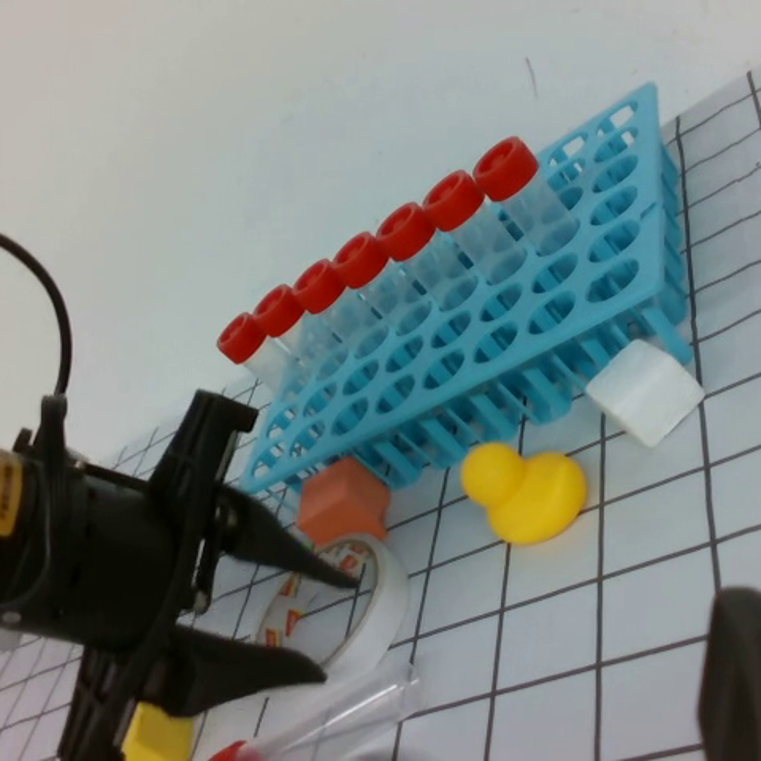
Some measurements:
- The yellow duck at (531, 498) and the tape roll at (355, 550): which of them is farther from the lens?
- the tape roll
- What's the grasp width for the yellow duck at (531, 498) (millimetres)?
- 49 mm
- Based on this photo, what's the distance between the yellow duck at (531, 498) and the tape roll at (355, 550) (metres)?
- 0.103 m
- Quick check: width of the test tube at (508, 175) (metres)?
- 0.022 m
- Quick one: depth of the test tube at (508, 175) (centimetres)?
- 43.8 cm
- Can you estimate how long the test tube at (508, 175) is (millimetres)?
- 58 mm
